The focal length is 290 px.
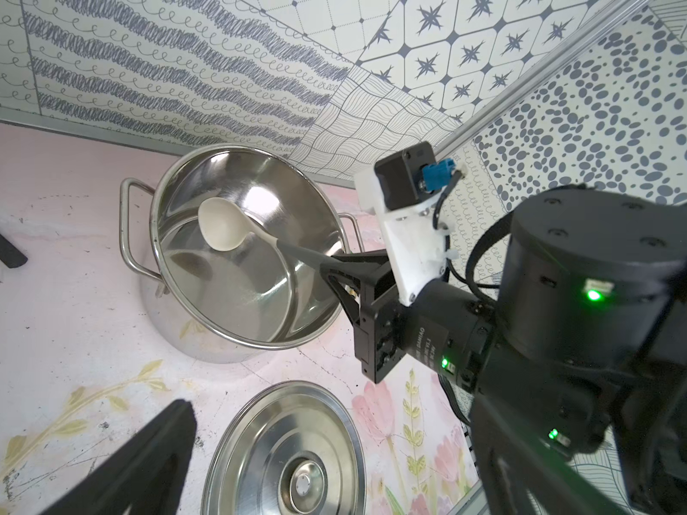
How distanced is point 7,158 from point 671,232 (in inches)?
24.53

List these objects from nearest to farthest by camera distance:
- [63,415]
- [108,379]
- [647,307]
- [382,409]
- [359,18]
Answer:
[647,307], [63,415], [108,379], [359,18], [382,409]

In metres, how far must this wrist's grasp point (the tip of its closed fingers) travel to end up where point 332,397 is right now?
0.468

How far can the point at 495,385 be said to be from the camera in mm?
167

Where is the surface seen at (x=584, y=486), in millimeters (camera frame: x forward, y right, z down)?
(64, 50, 45)

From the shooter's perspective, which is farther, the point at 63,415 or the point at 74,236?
the point at 74,236

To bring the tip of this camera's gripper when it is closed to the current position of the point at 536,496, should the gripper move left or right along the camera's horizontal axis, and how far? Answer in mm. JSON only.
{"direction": "right", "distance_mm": 49}

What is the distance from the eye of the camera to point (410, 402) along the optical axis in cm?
63.7

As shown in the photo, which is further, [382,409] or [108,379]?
[382,409]

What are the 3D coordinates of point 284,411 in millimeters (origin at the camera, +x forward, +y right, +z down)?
(455, -93, 226)

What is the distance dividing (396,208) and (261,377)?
38.4 centimetres

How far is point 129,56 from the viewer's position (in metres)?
0.377

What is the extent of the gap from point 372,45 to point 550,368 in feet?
1.671

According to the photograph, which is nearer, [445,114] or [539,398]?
[539,398]

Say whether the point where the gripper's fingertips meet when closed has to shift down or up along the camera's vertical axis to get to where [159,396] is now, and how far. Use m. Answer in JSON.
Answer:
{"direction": "down", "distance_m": 0.121}

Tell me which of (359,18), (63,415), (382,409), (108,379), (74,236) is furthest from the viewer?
(382,409)

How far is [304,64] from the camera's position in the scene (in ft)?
1.537

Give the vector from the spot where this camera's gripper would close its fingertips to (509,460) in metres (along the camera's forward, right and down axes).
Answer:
(-0.017, 0.048, 0.002)

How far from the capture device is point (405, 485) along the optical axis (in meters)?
0.550

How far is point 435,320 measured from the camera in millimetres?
189

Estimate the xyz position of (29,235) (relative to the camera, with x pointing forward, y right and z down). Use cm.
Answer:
(34.3, -39.3, -2.6)

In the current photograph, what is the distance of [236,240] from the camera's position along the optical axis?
43.0 cm

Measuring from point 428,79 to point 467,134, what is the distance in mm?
241

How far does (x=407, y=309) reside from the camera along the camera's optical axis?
0.663 feet

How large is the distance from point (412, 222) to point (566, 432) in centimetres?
12.6

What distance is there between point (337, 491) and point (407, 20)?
705mm

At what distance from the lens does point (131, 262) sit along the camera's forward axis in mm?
250
